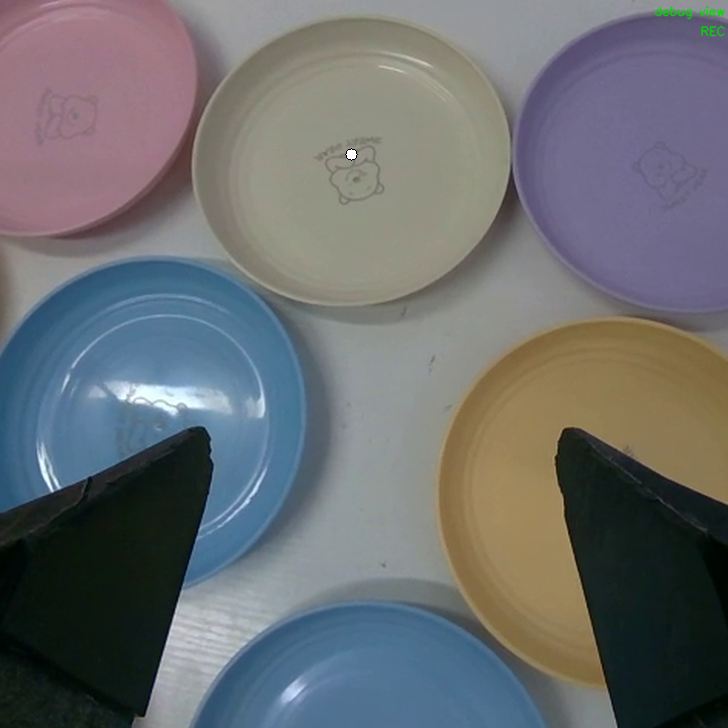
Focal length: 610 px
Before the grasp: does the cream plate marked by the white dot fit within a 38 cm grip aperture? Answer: Yep.
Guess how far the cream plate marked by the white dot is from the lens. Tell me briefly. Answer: I'd estimate 39.4 cm.
